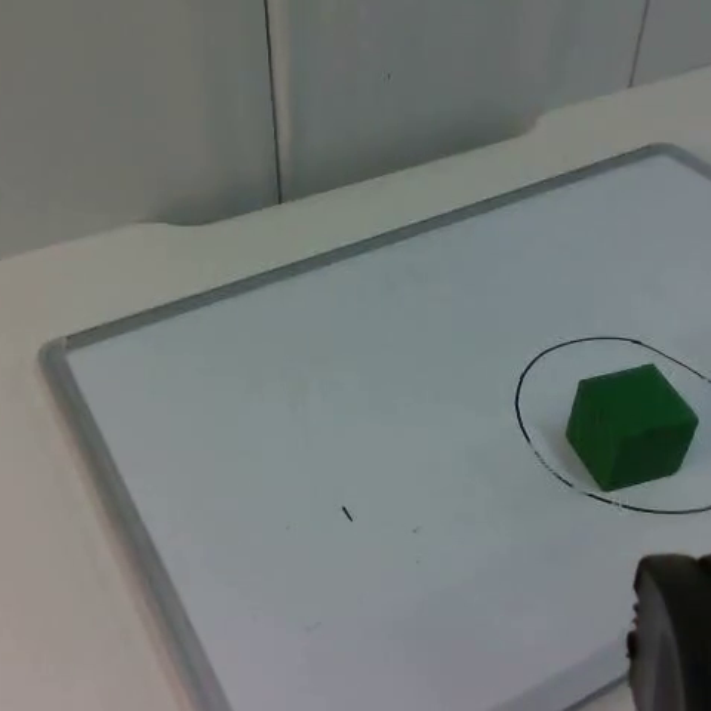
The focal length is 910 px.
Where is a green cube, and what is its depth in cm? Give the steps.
Position in the image: (631, 428)
Endpoints: (569, 441), (693, 412)
Size in the image = sqrt((693 - 569)^2 + (441 - 412)^2) = 127 px
Actual size ≈ 7.5 cm
Distance from the camera = focal length * actual size / size in the image = 910 * 7.5 / 127 = 53.7 cm
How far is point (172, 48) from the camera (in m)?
0.703
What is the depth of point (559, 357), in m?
0.633
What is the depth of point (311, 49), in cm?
75.9
